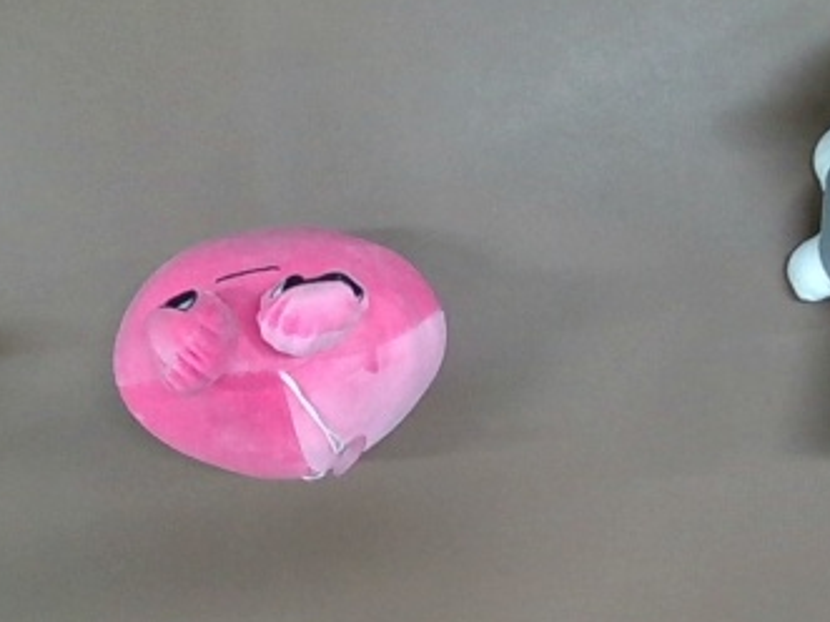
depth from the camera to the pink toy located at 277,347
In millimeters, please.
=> ~460 millimeters
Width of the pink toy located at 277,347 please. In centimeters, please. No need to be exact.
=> ~18 centimeters
